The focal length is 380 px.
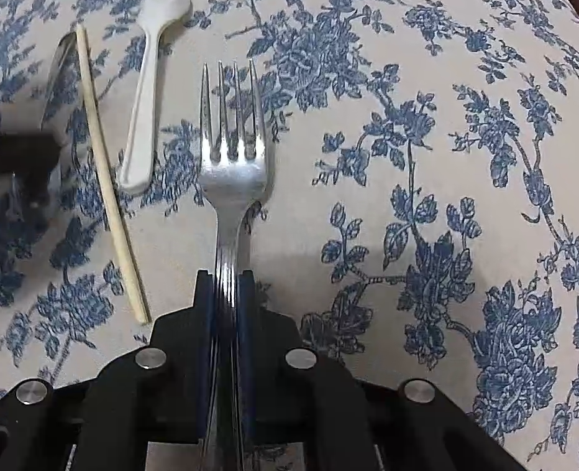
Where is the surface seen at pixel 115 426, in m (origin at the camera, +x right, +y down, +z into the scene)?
(-0.030, 0.036, 0.059)

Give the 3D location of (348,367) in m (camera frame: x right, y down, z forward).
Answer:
(0.022, 0.046, 0.128)

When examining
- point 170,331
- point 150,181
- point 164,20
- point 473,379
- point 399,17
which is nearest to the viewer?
point 170,331

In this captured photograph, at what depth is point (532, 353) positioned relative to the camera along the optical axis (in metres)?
0.130

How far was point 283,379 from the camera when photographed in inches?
3.22

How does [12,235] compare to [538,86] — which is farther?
[538,86]

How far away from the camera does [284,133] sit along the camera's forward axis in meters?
0.165

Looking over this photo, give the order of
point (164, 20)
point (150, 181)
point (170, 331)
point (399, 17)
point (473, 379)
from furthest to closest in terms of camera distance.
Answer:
point (399, 17)
point (164, 20)
point (150, 181)
point (473, 379)
point (170, 331)

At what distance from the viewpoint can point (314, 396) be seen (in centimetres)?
7.3

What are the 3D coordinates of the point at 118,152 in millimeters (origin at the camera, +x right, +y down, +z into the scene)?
(-77, -37, 158)

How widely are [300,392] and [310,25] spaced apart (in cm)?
19.1

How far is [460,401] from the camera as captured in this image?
12.4 cm

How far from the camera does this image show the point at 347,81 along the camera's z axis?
178 millimetres

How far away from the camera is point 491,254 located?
14.6 cm

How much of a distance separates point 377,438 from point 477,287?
8.7cm

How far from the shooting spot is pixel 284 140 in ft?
0.534

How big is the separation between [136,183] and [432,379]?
0.140 m

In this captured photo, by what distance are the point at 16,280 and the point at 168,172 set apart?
0.084 metres

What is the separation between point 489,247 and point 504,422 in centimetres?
7.3

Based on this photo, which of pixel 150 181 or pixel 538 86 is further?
pixel 538 86

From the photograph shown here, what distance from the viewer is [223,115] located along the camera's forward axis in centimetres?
15.2

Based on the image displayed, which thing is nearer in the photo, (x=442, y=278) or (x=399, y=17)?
(x=442, y=278)

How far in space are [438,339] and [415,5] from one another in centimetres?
20.0
